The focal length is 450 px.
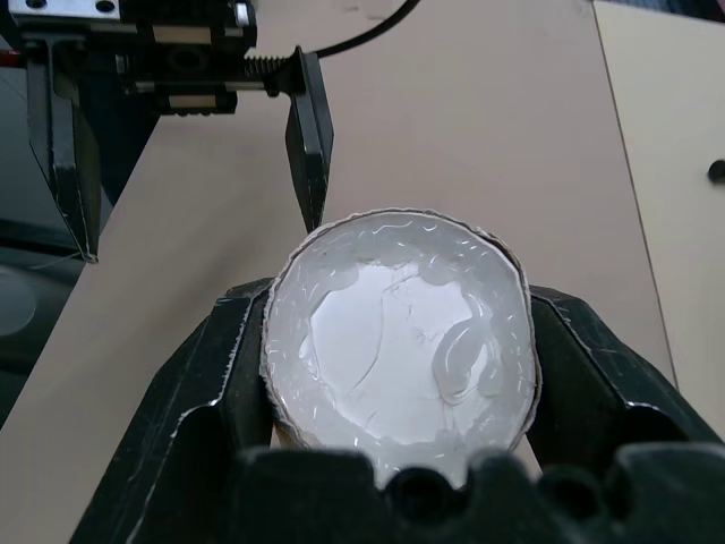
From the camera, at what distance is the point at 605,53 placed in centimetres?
46.9

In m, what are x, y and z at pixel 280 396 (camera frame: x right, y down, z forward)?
(-0.013, 0.021, 0.075)

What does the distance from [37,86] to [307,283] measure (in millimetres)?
120

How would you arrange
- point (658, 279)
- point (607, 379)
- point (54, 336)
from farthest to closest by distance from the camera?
point (658, 279)
point (54, 336)
point (607, 379)

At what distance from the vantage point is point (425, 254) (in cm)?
8.9

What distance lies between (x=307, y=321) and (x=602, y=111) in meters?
0.442

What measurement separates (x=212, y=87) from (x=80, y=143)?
0.208 ft

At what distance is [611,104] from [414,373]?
1.483 ft

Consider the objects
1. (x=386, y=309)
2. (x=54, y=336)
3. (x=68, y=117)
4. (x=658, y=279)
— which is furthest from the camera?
(x=658, y=279)

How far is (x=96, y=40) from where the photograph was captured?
15.0 cm

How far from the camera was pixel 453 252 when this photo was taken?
88mm

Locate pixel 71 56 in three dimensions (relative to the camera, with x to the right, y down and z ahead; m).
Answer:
(-0.096, -0.072, 0.148)

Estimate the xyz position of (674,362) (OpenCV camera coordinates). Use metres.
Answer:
(0.208, 0.059, 0.289)

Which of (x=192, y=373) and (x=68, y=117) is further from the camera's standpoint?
(x=68, y=117)

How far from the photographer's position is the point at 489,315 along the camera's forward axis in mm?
83

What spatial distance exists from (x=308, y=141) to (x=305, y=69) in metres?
0.030

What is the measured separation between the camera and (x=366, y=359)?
0.082 metres

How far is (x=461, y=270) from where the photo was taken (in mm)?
87

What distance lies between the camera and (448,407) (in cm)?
7.7

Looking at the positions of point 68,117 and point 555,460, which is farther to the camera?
point 68,117

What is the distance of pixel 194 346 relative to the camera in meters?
0.071

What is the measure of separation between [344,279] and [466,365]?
2.8cm

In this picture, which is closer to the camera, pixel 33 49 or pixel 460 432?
pixel 460 432
